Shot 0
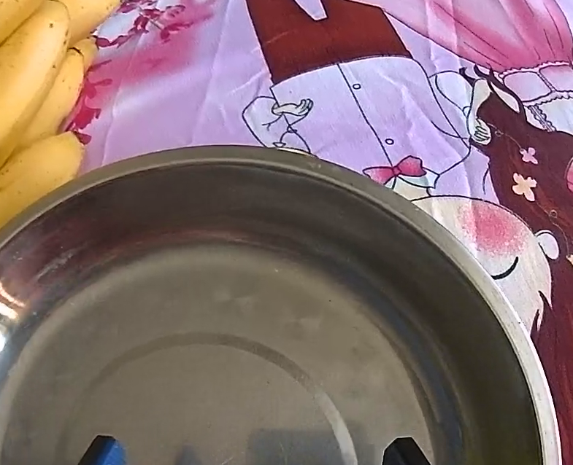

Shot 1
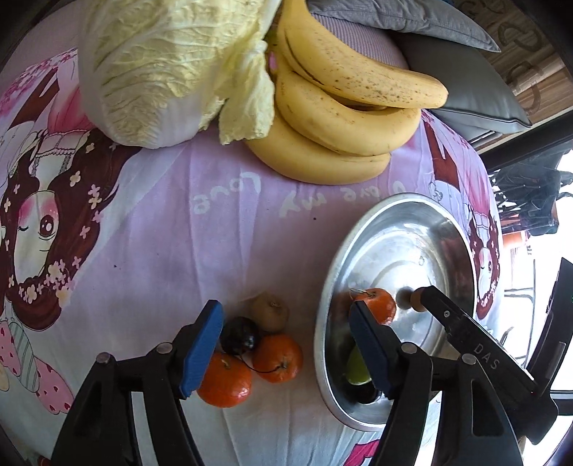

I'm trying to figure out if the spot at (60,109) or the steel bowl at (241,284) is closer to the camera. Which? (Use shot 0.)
The steel bowl at (241,284) is the nearer one.
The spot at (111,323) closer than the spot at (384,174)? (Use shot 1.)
Yep.
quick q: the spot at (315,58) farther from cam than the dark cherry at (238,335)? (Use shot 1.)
Nope.
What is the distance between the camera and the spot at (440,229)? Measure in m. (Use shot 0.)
It's roughly 0.138 metres from the lens.
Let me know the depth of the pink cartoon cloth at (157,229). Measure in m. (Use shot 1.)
The depth is 0.141 metres.
